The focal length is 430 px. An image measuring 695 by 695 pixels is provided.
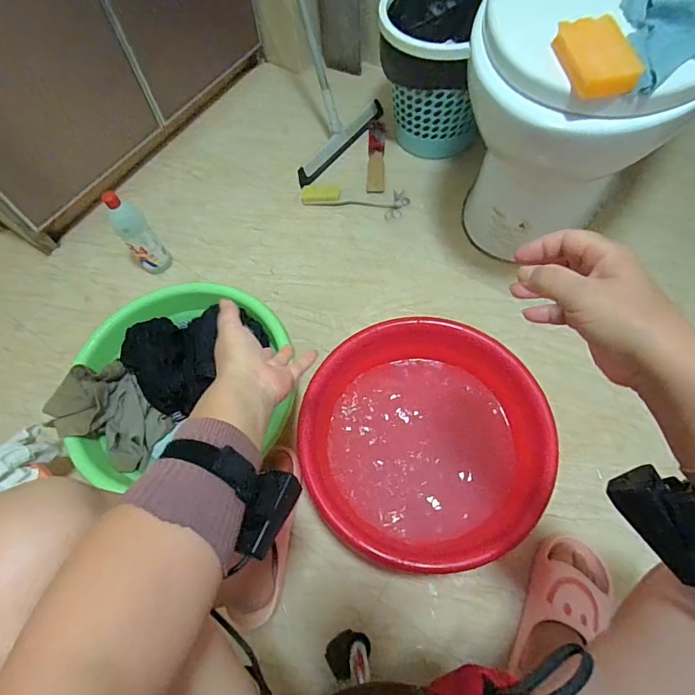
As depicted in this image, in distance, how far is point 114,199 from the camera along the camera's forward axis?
76.9 centimetres

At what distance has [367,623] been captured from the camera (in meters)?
0.649

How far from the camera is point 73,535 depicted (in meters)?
0.281

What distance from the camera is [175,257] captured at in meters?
0.957

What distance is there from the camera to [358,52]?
1.101 meters

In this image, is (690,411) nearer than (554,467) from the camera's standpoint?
Yes

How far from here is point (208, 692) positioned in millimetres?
320

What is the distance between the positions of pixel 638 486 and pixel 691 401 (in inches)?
2.61

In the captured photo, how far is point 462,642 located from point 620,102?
72.9 centimetres

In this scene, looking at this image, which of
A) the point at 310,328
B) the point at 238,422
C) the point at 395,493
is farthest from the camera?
the point at 310,328

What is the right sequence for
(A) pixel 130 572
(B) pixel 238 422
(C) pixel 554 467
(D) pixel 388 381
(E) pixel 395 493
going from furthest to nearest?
(D) pixel 388 381, (E) pixel 395 493, (C) pixel 554 467, (B) pixel 238 422, (A) pixel 130 572

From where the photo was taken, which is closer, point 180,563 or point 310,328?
point 180,563

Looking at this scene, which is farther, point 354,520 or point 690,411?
point 354,520

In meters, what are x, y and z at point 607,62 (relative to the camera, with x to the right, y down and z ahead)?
(0.282, -0.308, 0.470)

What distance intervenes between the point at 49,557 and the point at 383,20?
952mm

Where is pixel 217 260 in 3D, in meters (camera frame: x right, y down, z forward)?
(-0.287, -0.194, 0.960)

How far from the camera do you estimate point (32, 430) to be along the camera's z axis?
0.672 metres

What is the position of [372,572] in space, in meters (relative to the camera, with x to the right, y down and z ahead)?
(0.040, 0.351, 0.677)

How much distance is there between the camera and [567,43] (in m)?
0.490

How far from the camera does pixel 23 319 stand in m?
0.905

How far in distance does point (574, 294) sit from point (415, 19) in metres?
0.886

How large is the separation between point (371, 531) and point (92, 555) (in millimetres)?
452

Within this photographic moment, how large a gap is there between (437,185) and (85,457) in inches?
33.18
